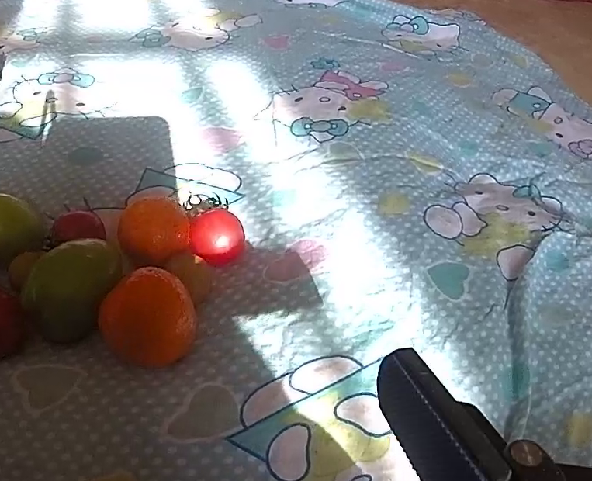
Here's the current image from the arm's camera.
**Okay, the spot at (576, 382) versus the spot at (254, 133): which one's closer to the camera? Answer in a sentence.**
Between the spot at (254, 133) and the spot at (576, 382), the nearer to the camera turns out to be the spot at (576, 382).

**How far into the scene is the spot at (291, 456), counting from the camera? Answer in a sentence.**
The range from the camera to the spot at (291, 456) is 17.6 centimeters.

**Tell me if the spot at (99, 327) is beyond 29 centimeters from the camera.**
No

